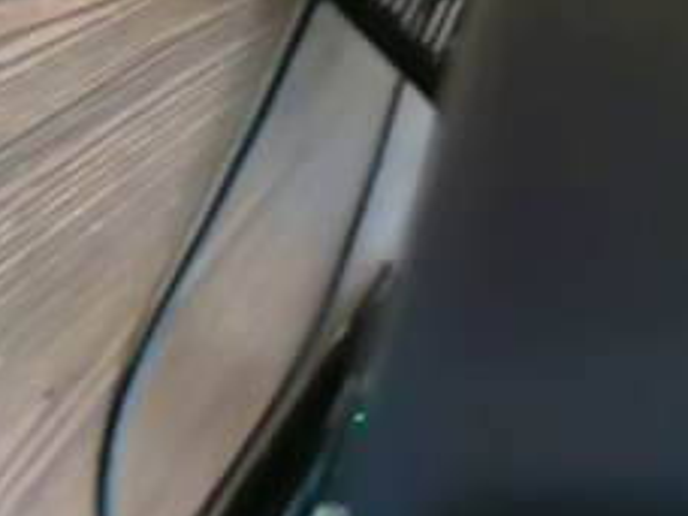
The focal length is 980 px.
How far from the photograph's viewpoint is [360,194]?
552 millimetres

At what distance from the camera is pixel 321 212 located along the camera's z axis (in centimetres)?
49.2

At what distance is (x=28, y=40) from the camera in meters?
0.217

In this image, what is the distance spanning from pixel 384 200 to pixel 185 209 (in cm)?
30.0

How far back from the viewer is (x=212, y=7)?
0.292m

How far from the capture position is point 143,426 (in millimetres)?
371

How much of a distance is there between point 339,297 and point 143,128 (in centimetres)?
32.6

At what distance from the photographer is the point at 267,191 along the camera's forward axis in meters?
0.402

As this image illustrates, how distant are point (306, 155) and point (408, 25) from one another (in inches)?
4.23

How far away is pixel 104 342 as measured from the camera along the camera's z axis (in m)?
0.313

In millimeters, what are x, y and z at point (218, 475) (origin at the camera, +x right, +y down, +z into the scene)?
(-57, 103, 494)

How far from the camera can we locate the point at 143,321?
334mm

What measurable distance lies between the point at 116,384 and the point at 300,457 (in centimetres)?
24.6

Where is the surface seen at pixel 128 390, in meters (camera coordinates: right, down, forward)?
(-0.069, 0.043, 0.344)

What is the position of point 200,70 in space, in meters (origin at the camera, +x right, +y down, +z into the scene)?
(-0.042, -0.056, 0.302)

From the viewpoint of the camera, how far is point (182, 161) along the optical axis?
31.3 centimetres
